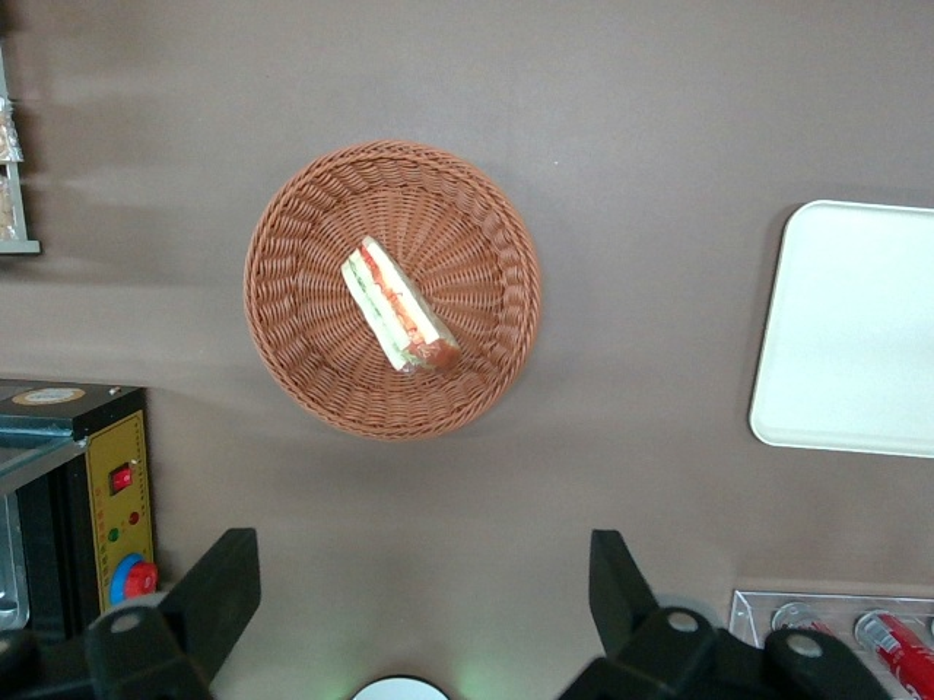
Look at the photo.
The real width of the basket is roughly 29 cm.
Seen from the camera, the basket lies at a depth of 60 cm.
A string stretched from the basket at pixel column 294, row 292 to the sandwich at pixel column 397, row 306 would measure 15 cm.
